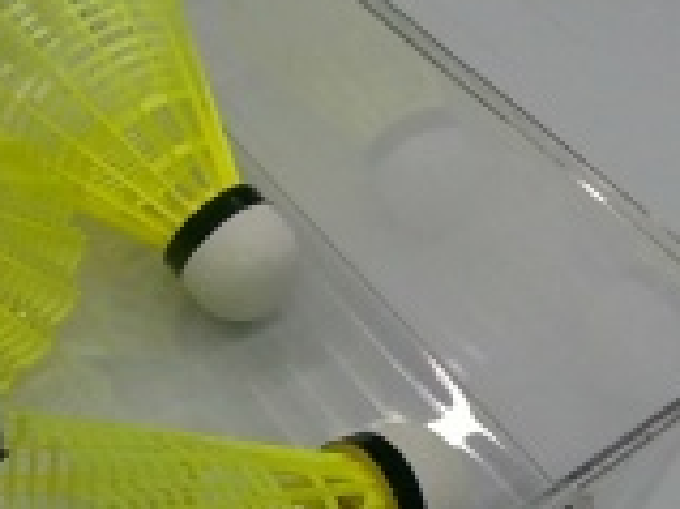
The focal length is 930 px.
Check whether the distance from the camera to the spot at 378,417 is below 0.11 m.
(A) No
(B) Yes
(A) No

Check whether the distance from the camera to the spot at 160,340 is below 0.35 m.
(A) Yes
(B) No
(A) Yes

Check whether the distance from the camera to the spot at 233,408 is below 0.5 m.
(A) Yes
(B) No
(A) Yes

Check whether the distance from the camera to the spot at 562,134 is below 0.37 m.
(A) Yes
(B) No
(A) Yes

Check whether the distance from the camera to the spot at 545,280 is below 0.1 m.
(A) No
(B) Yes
(A) No

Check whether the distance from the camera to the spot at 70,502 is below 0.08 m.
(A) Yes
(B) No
(B) No

